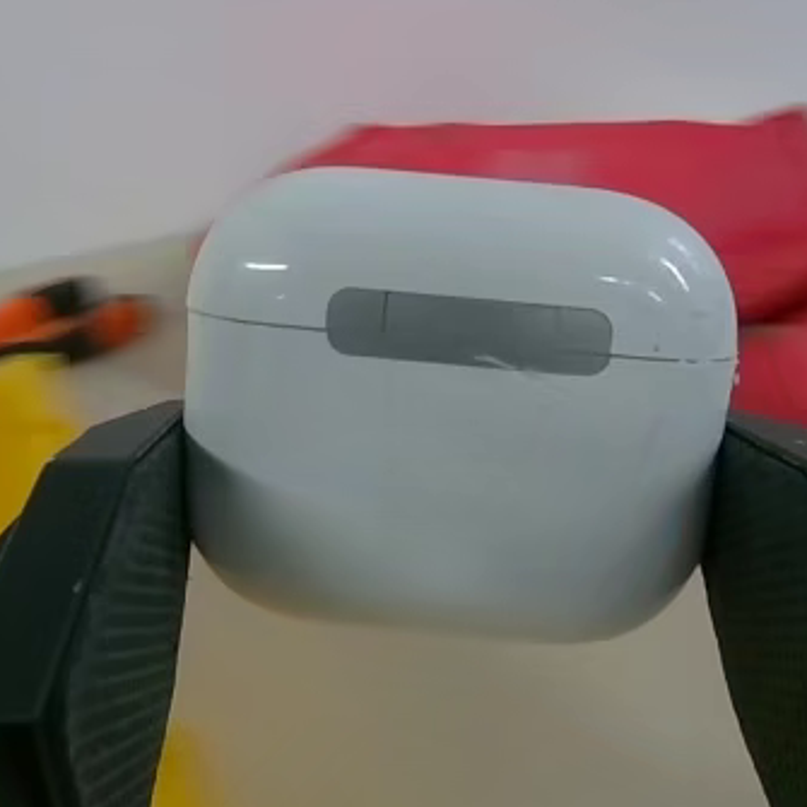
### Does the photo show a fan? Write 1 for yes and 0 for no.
0

